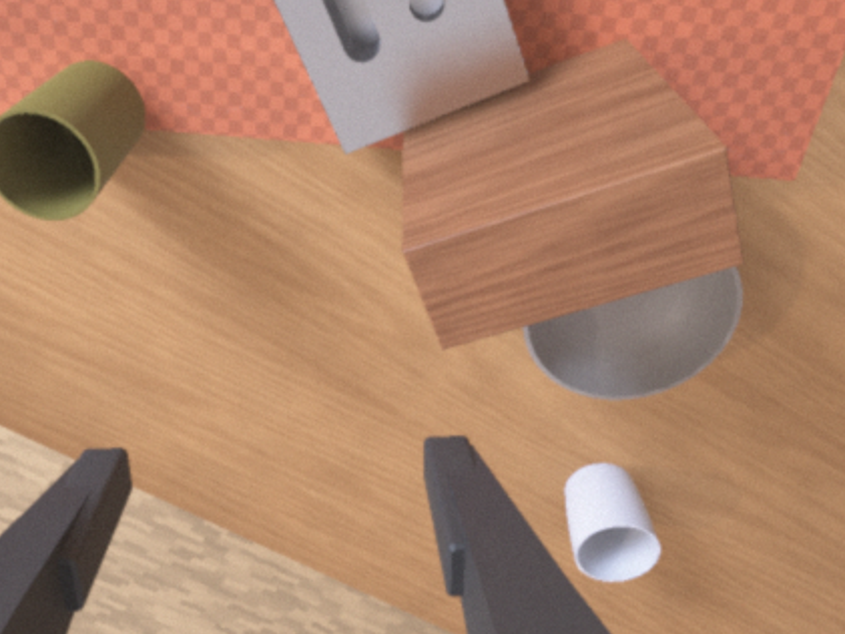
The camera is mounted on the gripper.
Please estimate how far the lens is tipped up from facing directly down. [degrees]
33 deg

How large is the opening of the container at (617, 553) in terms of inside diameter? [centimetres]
5.6 cm

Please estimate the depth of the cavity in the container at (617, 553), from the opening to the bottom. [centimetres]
5.9 cm

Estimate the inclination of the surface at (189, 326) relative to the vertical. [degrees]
90 deg

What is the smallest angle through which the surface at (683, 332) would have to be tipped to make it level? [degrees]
53 deg

